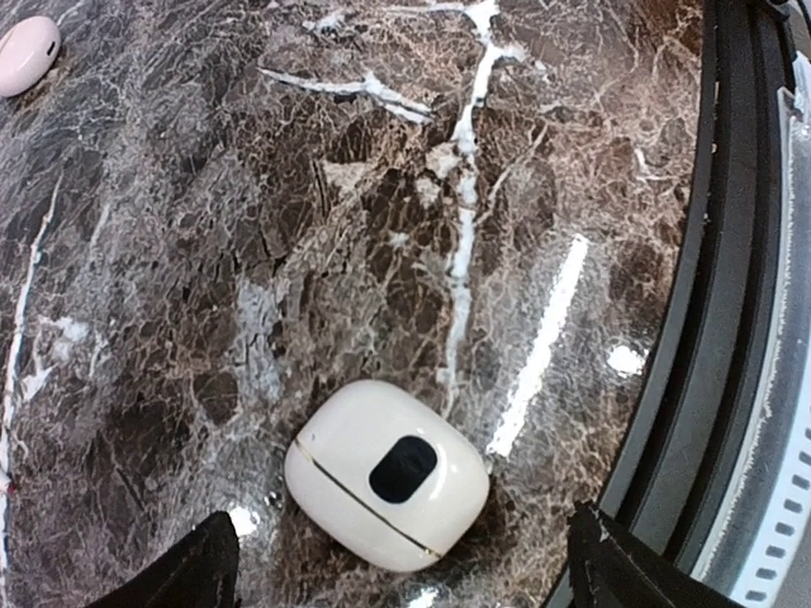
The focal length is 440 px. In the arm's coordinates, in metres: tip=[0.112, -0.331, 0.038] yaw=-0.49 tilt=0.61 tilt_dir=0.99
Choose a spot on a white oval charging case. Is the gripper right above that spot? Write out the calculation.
White oval charging case: pixel (393, 481)
Going straight down, the gripper lands at: (403, 524)
Error right in the picture ≈ -0.003 m
Error up in the picture ≈ 0.012 m
Picture right, in the arm's axes = (cos(yaw), sin(yaw)) = (cos(-0.49), sin(-0.49)) = (0.882, -0.471)
Picture up, in the arm's axes = (-sin(yaw), cos(yaw)) = (0.471, 0.882)
Move = error right · picture right + error up · picture up = -0.003 · (0.882, -0.471) + 0.012 · (0.471, 0.882) = (0.003, 0.012) m
New position = tip + move = (0.112, -0.331) + (0.003, 0.012) = (0.115, -0.319) m
Length of the move = √(0.003² + 0.012²) = 0.012 m
Lined up (within 0.02 m)? 0.012 < 0.02, so yes
